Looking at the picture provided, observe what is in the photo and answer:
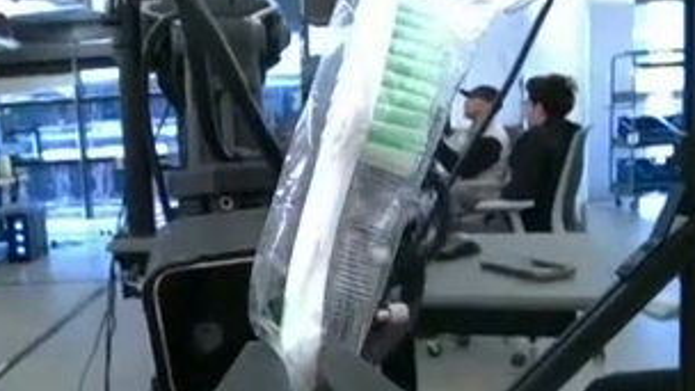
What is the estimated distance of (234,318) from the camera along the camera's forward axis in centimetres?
19.4

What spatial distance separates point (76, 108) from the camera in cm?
507.4

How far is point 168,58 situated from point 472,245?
1069mm

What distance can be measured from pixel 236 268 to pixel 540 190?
11.444 feet

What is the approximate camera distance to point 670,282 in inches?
22.19

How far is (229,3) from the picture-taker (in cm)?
47.8

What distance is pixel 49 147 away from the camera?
5070 mm

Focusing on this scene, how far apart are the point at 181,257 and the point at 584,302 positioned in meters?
0.941

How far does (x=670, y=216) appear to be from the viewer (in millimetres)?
560

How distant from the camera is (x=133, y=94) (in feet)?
4.033

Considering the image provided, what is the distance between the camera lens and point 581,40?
507.7 centimetres

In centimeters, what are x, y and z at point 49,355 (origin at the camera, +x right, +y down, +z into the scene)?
(-154.8, 82.9, 362.0)

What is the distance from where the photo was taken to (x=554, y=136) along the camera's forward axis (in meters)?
3.568

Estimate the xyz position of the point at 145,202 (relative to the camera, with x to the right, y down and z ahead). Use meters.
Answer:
(-0.348, 0.011, 1.234)

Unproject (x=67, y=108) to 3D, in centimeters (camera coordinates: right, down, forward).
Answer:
(-198.9, -62.1, 506.3)
